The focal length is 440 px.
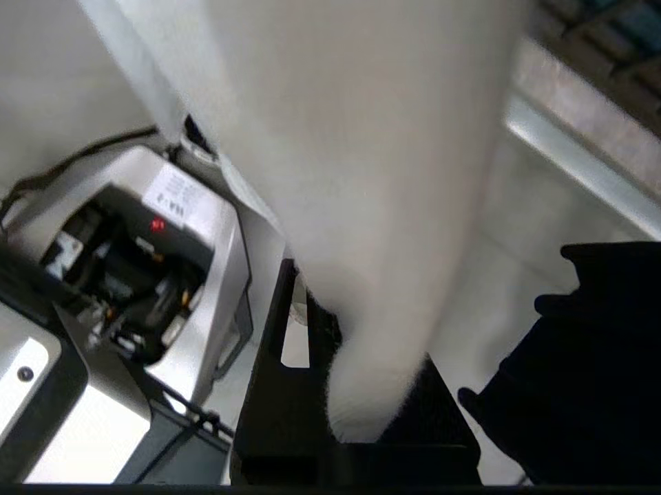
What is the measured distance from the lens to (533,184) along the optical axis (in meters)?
1.221

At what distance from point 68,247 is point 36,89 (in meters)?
0.519

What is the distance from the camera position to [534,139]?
1204mm

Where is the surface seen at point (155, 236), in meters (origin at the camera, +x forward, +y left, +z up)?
(0.876, 0.353, 0.022)

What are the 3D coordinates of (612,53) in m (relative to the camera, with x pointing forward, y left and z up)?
(0.922, -0.545, 0.378)

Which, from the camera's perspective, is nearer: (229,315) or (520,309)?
(229,315)

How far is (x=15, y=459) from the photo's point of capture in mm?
293

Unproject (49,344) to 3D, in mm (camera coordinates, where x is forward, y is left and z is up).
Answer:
(311, 206, -72)

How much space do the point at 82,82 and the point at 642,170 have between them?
1.405 m

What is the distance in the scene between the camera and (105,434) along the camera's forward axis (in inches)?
12.14

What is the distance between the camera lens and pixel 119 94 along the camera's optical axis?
1.096 m

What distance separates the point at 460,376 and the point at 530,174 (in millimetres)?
567

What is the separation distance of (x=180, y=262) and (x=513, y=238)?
0.857m

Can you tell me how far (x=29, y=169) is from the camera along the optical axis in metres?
1.103

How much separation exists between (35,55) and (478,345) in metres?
1.392

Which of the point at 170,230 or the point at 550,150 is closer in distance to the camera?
the point at 170,230

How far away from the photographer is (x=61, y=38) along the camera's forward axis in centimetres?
108.3

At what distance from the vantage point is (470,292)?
122.6 cm

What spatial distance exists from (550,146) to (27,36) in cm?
137.0

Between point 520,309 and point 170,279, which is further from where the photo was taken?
point 520,309

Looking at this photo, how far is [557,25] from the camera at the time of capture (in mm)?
920
